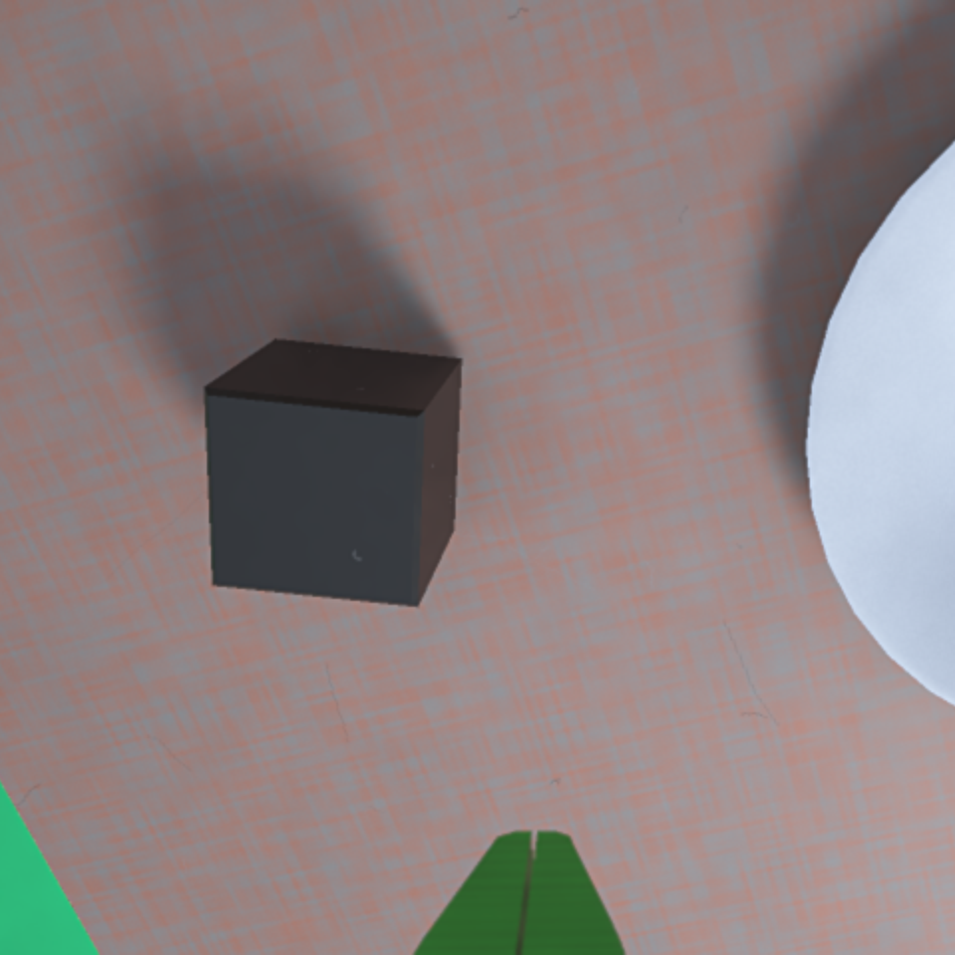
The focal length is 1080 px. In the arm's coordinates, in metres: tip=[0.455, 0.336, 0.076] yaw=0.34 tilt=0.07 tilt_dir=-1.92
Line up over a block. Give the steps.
Block: pixel (333, 470)
Going straight down, the gripper lands at: (605, 441)
Offset right in the image ≈ -0.050 m
Offset up in the image ≈ 0.008 m (measured in the arm's xy plane; from this camera angle, the point appears below the landing spot)
Image right, in the arm's axes = (cos(yaw), sin(yaw)) = (cos(0.34), sin(0.34)) = (0.943, 0.333)
Image up, in the arm's axes = (-sin(yaw), cos(yaw)) = (-0.333, 0.943)
Move = offset right * image right + offset up * image up = -0.050 * (0.943, 0.333) + 0.008 * (-0.333, 0.943) = (-0.050, -0.009) m
New position = tip + move = (0.455, 0.336) + (-0.050, -0.009) = (0.405, 0.327) m
Distance to move = sqrt((-0.050)^2 + (-0.009)^2) = 0.051 m
Lined up before moving (within 0.02 m)? 0.051 >= 0.02, so no
